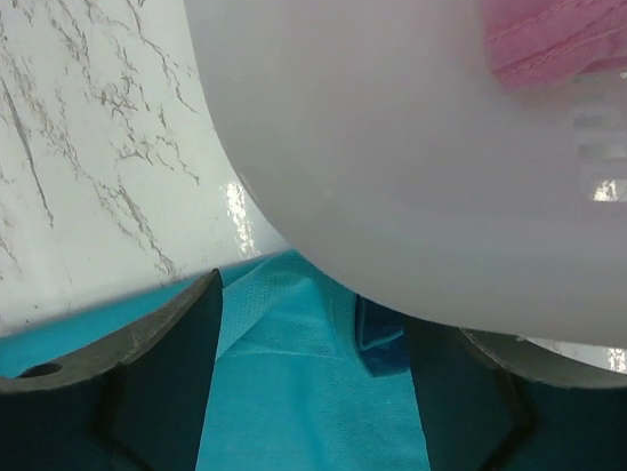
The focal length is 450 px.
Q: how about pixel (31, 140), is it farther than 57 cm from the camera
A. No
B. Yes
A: A
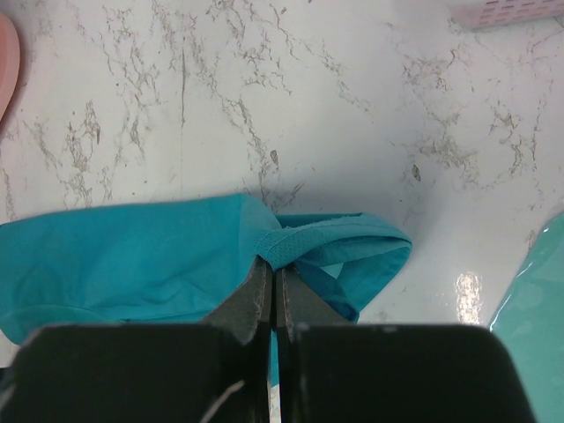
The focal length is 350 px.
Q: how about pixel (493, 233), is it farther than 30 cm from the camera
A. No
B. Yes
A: A
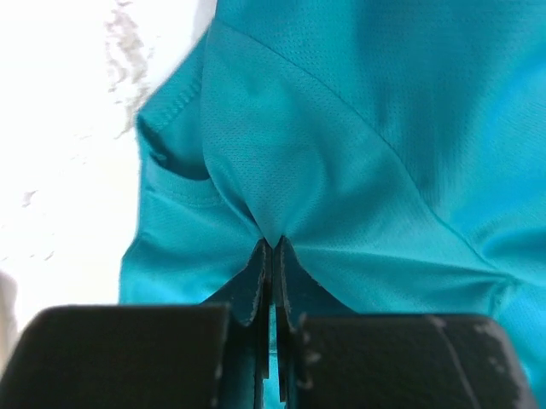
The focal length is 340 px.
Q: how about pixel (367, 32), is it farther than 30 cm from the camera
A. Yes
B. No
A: B
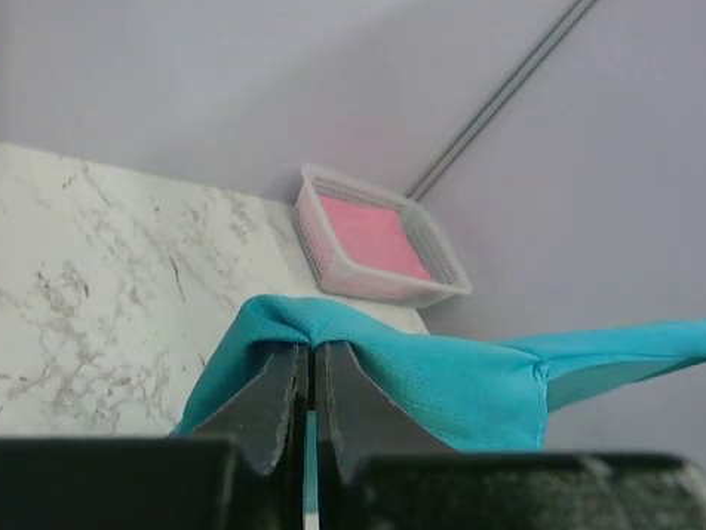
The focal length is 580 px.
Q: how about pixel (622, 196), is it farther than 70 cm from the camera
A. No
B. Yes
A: B
